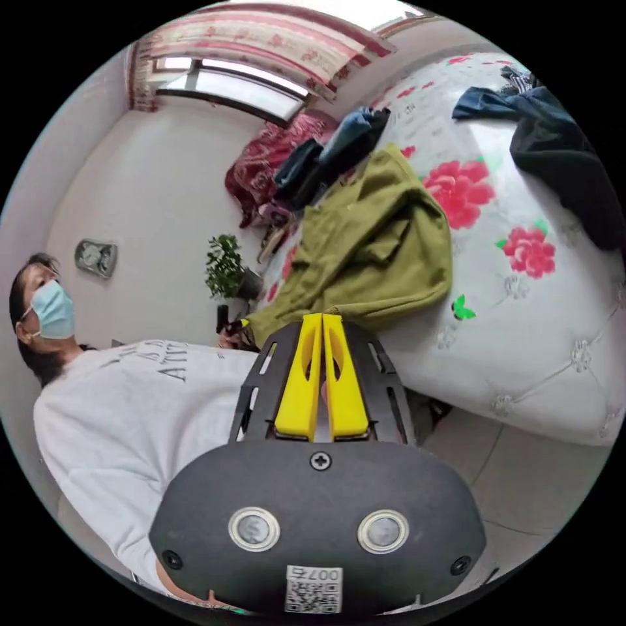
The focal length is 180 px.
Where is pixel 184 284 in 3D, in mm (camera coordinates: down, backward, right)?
(-344, -1531, -1281)

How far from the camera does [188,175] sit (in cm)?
128.6

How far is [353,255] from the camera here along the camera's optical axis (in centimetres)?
41.4

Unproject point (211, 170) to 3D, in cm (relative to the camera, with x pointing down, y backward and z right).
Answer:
(-158.5, -138.4, -109.0)

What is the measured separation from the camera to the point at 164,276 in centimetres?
142.2

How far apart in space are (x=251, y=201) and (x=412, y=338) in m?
1.90

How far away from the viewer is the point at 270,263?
1.47m

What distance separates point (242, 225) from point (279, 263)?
80.7 centimetres

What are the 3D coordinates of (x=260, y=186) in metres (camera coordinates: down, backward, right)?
(-1.117, -1.265, -0.447)

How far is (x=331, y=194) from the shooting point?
753 millimetres

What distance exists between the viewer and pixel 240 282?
1.26 m

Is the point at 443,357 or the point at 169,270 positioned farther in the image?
the point at 169,270

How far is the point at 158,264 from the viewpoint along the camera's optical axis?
4.500 feet

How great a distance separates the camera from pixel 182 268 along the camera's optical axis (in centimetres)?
149.4

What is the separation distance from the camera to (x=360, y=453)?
0.150ft

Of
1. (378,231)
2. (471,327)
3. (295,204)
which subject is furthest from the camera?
(295,204)

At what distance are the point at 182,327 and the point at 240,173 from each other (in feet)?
5.17

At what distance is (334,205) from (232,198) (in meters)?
1.48

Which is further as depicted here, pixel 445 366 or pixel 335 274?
pixel 335 274

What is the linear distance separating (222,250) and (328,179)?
857 mm

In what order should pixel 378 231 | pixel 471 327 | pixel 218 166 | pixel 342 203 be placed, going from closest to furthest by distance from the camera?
pixel 471 327, pixel 378 231, pixel 342 203, pixel 218 166

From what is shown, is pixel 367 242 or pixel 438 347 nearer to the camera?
pixel 438 347

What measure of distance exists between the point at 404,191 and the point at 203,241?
72.41 inches
